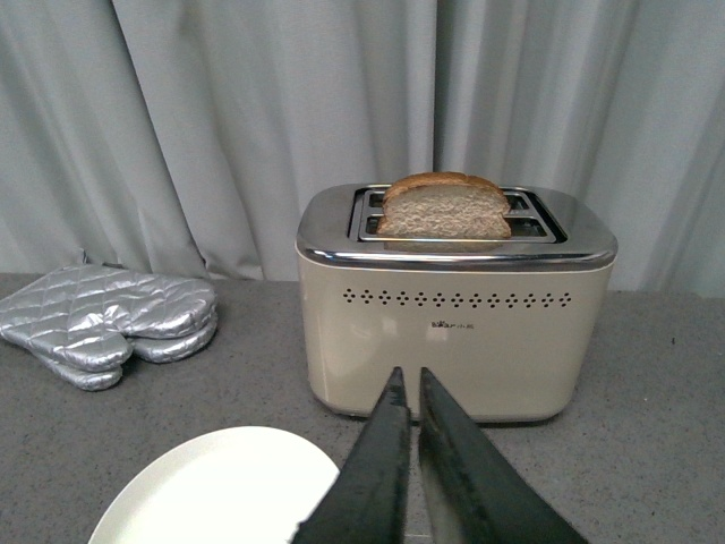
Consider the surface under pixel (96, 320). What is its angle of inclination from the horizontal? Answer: 10 deg
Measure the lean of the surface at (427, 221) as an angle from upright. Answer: 14 deg
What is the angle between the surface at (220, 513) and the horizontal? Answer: 2 deg
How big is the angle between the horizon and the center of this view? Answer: 31 deg
